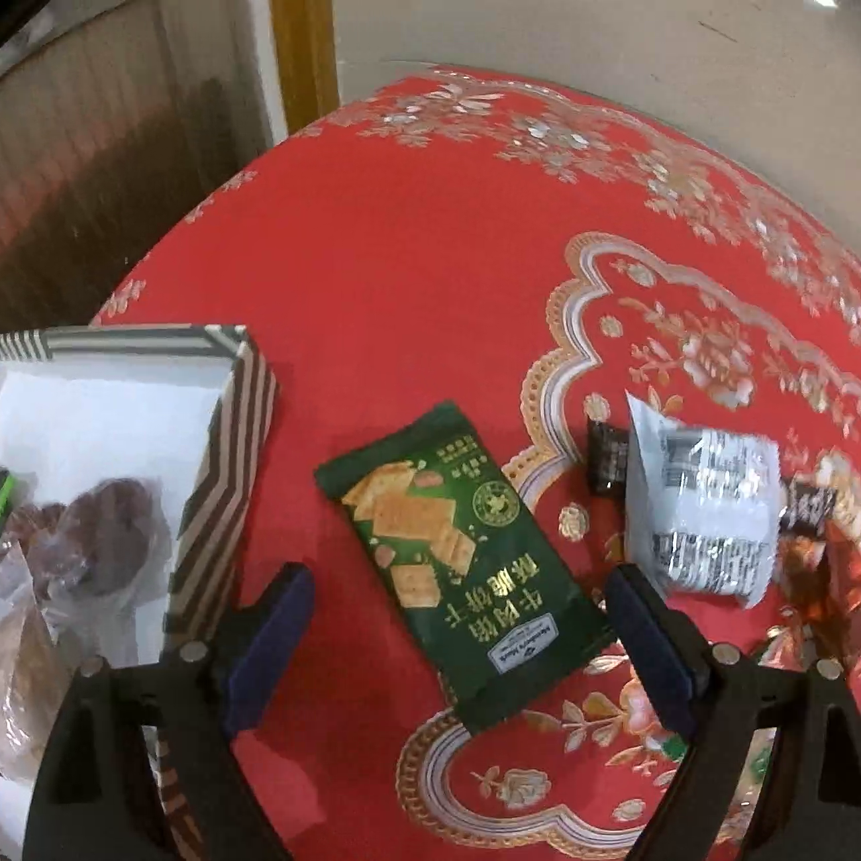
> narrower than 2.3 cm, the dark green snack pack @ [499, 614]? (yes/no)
no
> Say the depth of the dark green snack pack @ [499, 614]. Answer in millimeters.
It's roughly 107 mm from the lens.
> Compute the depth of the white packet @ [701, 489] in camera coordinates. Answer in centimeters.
10.4 cm from the camera.
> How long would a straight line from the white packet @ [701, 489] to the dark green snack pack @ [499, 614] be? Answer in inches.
About 2.7 in.
